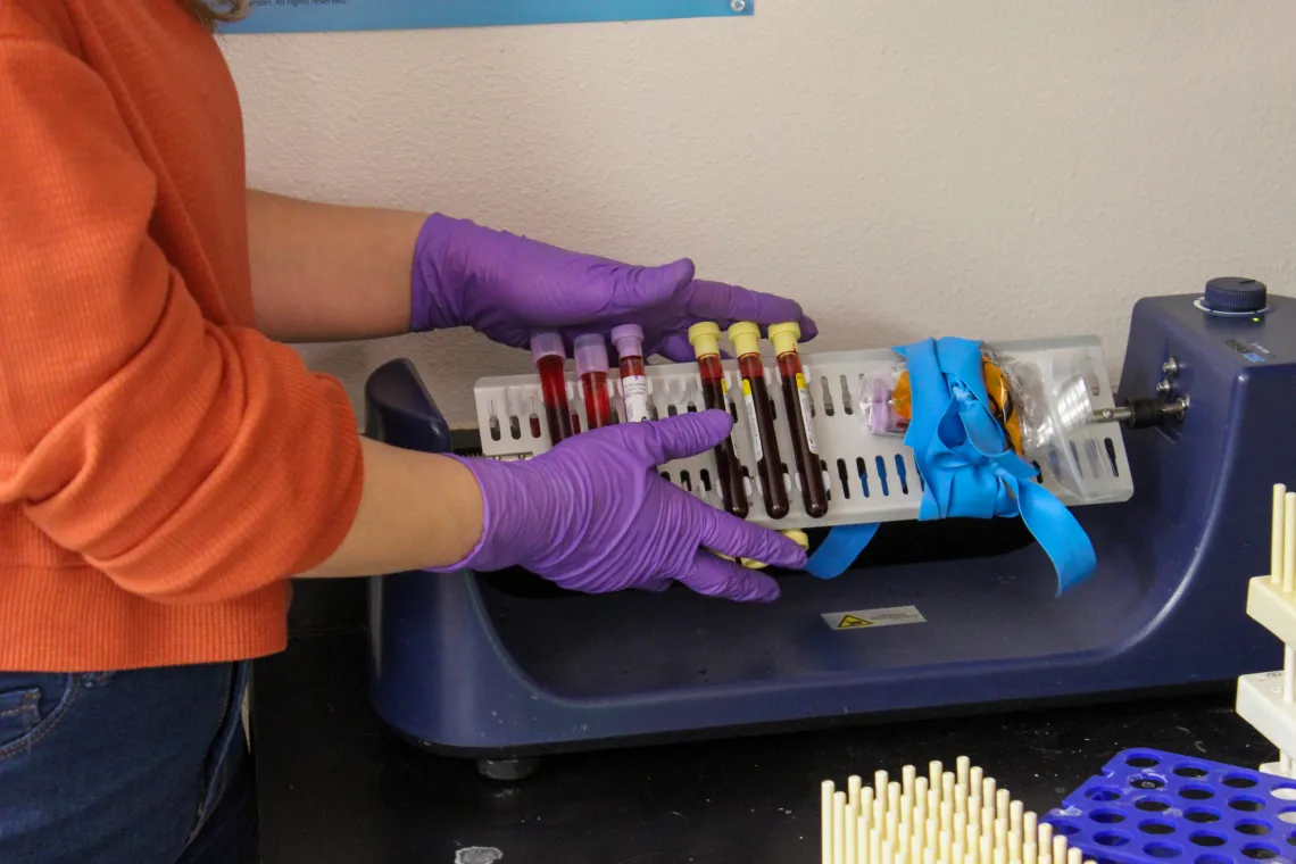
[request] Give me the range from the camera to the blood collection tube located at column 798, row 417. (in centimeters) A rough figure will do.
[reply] The depth of the blood collection tube located at column 798, row 417 is 103 cm.
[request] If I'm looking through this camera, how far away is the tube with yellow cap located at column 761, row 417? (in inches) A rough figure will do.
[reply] The distance between the lens and the tube with yellow cap located at column 761, row 417 is 41 in.
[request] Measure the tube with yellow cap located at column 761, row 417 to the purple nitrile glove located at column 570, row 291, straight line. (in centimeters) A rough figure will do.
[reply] From the tube with yellow cap located at column 761, row 417 to the purple nitrile glove located at column 570, row 291 it is 13 cm.
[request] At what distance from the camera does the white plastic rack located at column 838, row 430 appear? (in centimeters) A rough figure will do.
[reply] Along the camera's viewing axis, the white plastic rack located at column 838, row 430 is 104 cm out.
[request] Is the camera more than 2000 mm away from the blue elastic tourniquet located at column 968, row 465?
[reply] no
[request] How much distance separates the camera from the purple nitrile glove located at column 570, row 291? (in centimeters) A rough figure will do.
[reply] The depth of the purple nitrile glove located at column 570, row 291 is 107 cm.
